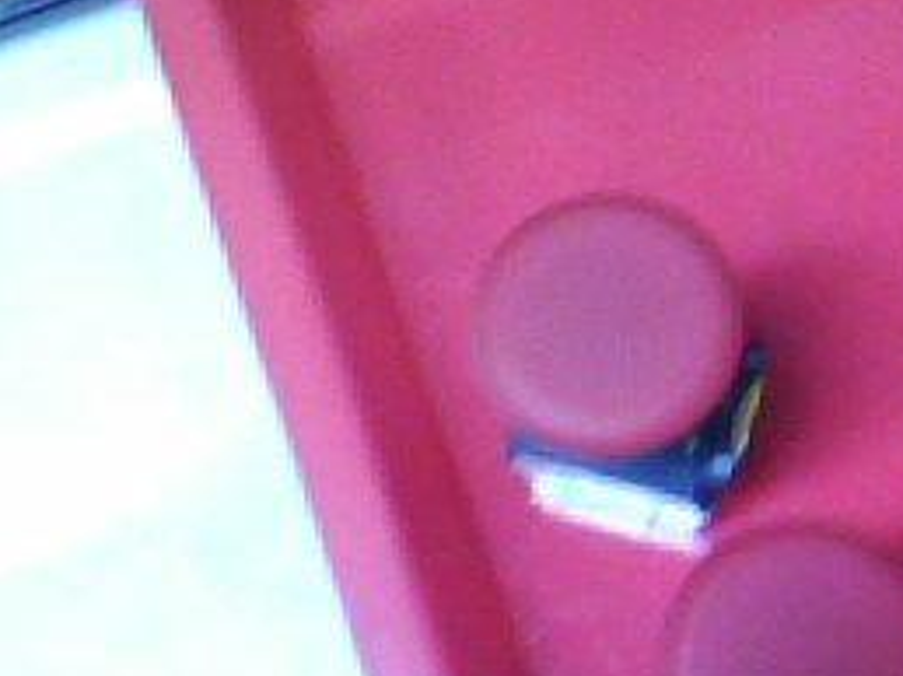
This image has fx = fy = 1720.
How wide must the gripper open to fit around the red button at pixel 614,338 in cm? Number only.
3.6
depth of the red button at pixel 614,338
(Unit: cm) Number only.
23.6
